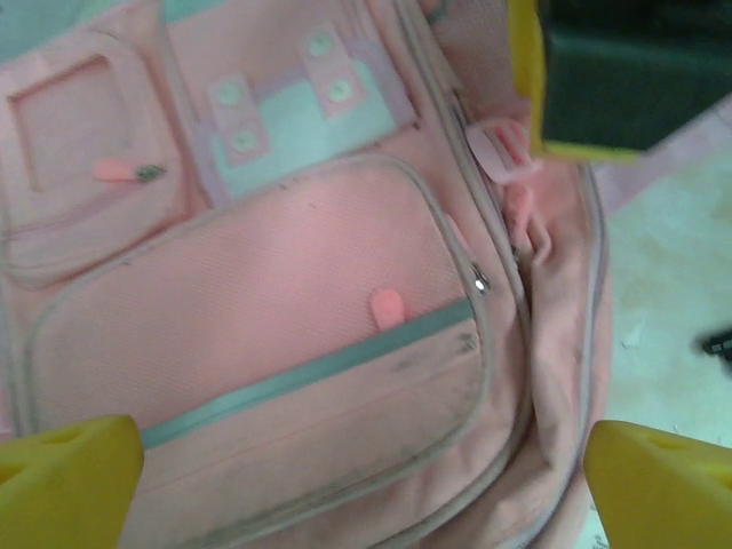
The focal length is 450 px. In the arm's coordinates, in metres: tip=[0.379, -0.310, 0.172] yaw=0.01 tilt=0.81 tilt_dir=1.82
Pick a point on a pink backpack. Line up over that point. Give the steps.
Pink backpack: pixel (270, 260)
Going straight down, the gripper lands at: (420, 436)
Gap right in the image ~ -0.068 m
Gap up in the image ~ 0.080 m
Image right, in the arm's axes = (cos(yaw), sin(yaw)) = (cos(0.01), sin(0.01)) = (1.000, 0.010)
Image up, in the arm's axes = (-sin(yaw), cos(yaw)) = (-0.010, 1.000)
Move = gap right * image right + gap up * image up = -0.068 * (1.000, 0.010) + 0.080 * (-0.010, 1.000) = (-0.069, 0.079) m
Goal = tip + move = (0.379, -0.310) + (-0.069, 0.079) = (0.310, -0.231) m
Length of the move = sqrt((-0.069)**2 + 0.079**2) = 0.105 m
Lined up to begin with (within 0.02 m)? 0.105 >= 0.02, so no
